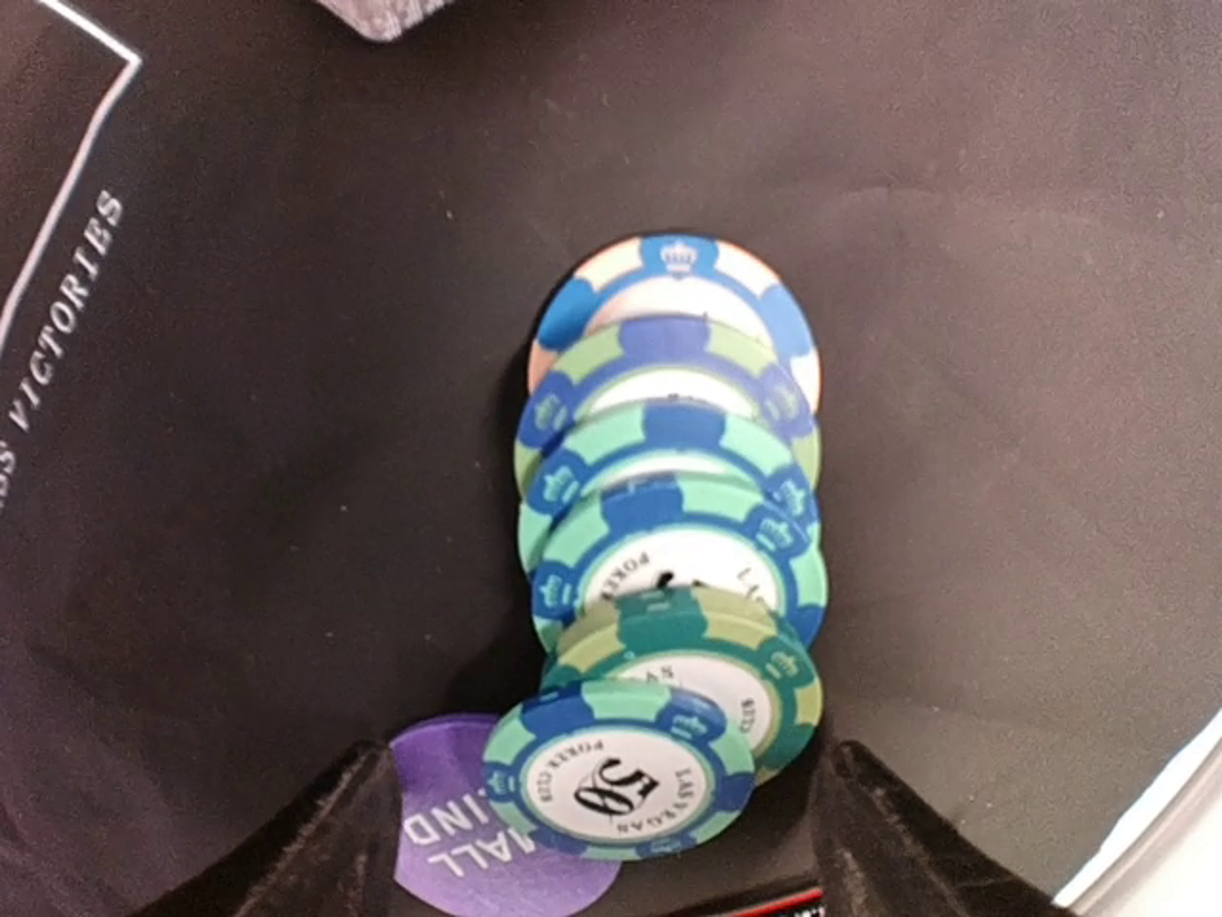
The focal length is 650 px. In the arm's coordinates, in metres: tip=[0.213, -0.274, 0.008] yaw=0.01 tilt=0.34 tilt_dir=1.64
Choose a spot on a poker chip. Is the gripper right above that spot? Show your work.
Poker chip: pixel (600, 768)
Spot straight below the gripper: (607, 779)
Error right in the picture ~ -0.001 m
Error up in the picture ~ 0.013 m
Picture right, in the arm's axes = (cos(yaw), sin(yaw)) = (cos(0.01), sin(0.01)) = (1.000, 0.010)
Picture up, in the arm's axes = (-sin(yaw), cos(yaw)) = (-0.010, 1.000)
Move = error right * picture right + error up * picture up = -0.001 * (1.000, 0.010) + 0.013 * (-0.010, 1.000) = (-0.001, 0.013) m
Target = tip + move = (0.213, -0.274) + (-0.001, 0.013) = (0.212, -0.261) m
Length of the move = sqrt((-0.001)**2 + 0.013**2) = 0.013 m
Lined up (within 0.02 m)? 0.013 < 0.02, so yes
